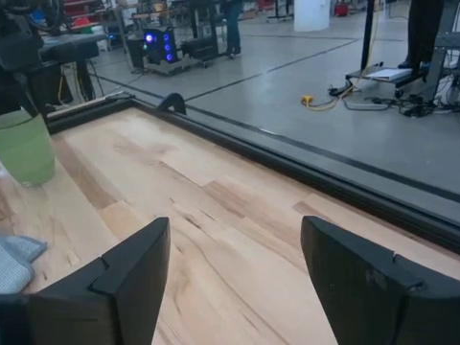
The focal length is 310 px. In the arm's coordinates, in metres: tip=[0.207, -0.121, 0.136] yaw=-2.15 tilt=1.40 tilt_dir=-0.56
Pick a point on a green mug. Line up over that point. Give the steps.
Green mug: pixel (16, 142)
Spot straight below the gripper: below the picture
Offset right in the picture ≈ -0.295 m
Offset up in the picture ≈ 0.323 m
Picture right, in the arm's axes = (cos(yaw), sin(yaw)) = (cos(-2.15), sin(-2.15)) = (-0.547, -0.837)
Picture up, in the arm's axes = (-sin(yaw), cos(yaw)) = (0.837, -0.547)
Move = offset right · picture right + offset up · picture up = -0.295 · (-0.547, -0.837) + 0.323 · (0.837, -0.547) = (0.432, 0.070) m
Target = tip + move = (0.207, -0.121) + (0.432, 0.070) = (0.639, -0.051) m
Length of the move = √(0.432² + 0.070²) = 0.438 m
Lined up before the move (within 0.02 m)? 0.438 ≥ 0.02, so no
